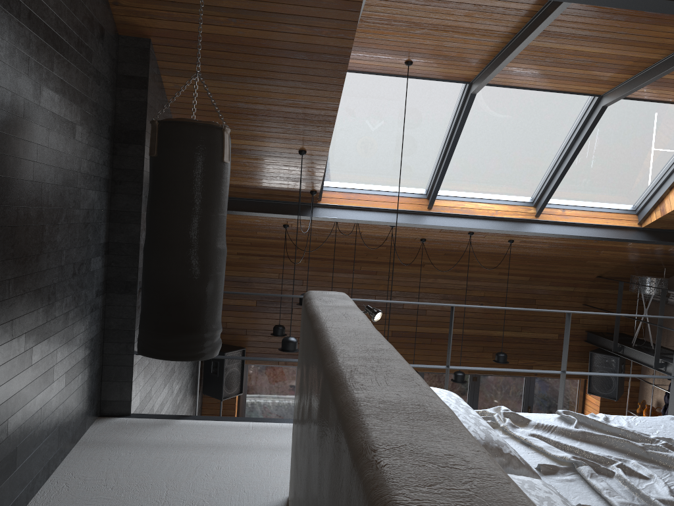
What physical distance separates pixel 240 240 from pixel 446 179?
2.90 metres

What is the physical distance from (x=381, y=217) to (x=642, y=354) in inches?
168

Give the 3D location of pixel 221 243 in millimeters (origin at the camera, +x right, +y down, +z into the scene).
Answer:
(-632, -46, 3196)

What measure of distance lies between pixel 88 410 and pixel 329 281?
5.33 metres

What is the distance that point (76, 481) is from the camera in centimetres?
309

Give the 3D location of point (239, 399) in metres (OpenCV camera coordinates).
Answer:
(-1.55, 2.36, 9.34)

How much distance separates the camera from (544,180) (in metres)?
6.69

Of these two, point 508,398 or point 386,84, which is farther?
point 508,398

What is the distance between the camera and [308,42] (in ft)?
13.1

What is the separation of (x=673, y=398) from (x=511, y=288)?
4553mm

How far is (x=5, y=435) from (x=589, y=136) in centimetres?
590

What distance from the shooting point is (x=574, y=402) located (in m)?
9.94

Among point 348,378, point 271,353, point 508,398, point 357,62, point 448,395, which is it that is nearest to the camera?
point 348,378

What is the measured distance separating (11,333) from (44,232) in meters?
0.54

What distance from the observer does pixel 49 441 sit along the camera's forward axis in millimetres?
3089

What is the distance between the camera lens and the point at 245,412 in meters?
9.36

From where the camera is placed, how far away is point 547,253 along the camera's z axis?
26.5 ft

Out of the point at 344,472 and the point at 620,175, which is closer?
the point at 344,472

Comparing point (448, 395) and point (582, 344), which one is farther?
point (582, 344)

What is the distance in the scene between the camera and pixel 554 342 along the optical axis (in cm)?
934

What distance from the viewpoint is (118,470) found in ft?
10.7

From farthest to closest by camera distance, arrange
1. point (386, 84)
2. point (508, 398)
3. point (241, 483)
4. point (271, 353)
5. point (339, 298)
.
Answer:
point (508, 398)
point (271, 353)
point (386, 84)
point (241, 483)
point (339, 298)

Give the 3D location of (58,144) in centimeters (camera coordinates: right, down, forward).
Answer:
(-140, -54, 294)
